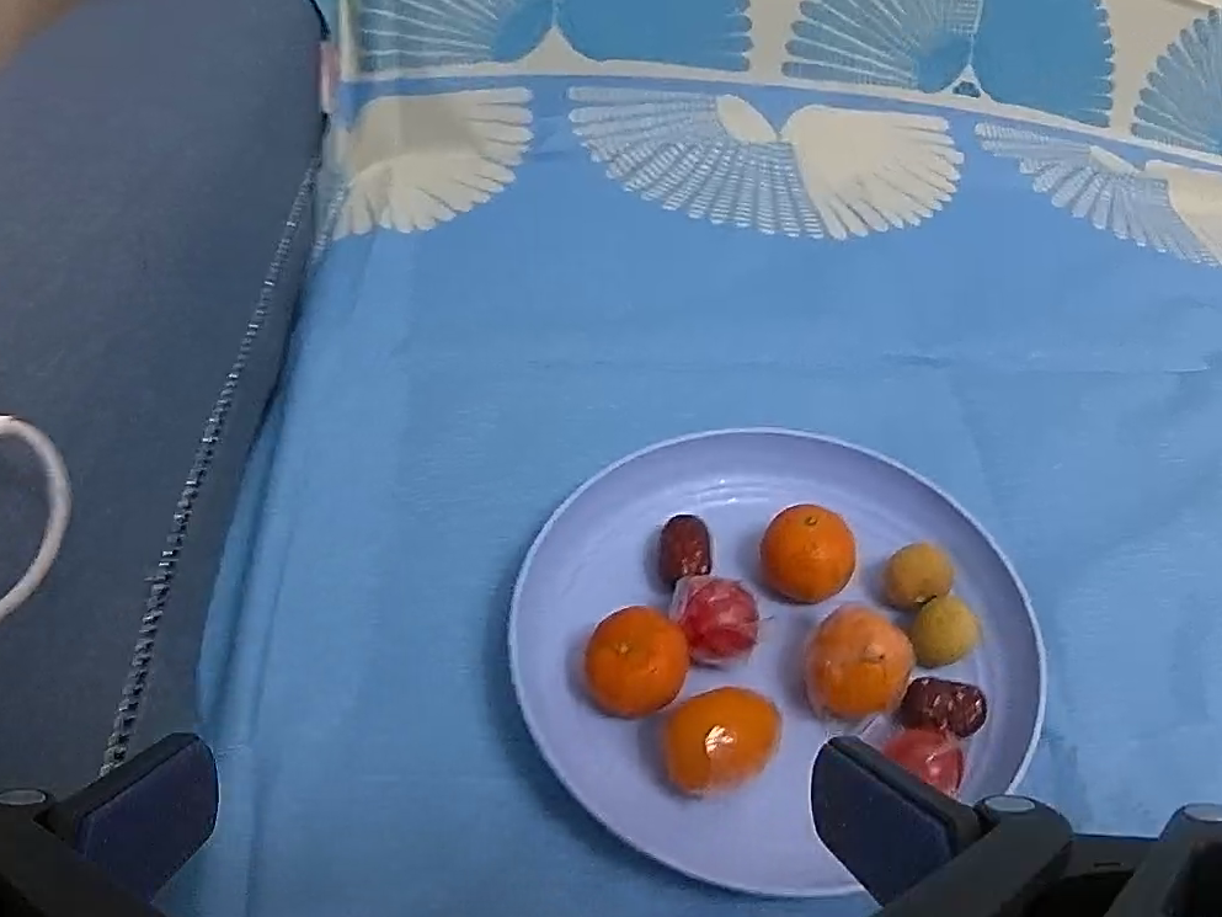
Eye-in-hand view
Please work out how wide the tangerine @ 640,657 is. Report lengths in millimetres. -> Best guess: 36 millimetres.
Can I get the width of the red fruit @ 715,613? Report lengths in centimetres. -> Around 3.0 centimetres, I'd say.
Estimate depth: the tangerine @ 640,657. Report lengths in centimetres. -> 30.7 centimetres from the camera.
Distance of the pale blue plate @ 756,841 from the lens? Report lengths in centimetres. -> Somewhere near 28.6 centimetres.
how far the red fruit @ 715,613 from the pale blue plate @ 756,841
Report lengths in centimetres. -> Straight line: 8.1 centimetres.
